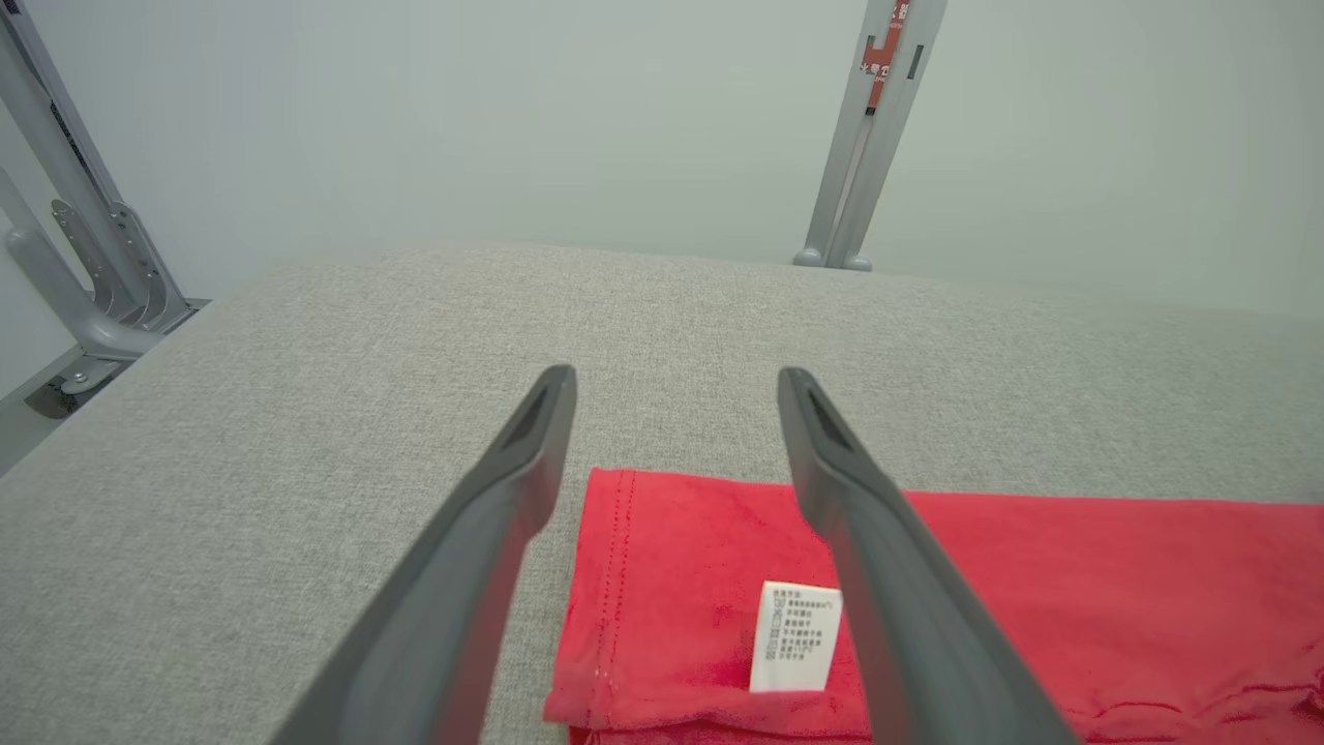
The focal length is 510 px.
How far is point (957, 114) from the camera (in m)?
0.582
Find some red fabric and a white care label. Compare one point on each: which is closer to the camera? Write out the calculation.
Red fabric: pixel (1151, 598), depth ≈ 18.8 cm
White care label: pixel (798, 606), depth ≈ 15.0 cm
Depths: 15.0 < 18.8
Closer to the camera: white care label
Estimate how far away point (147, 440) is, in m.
0.228
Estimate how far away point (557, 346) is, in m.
0.289
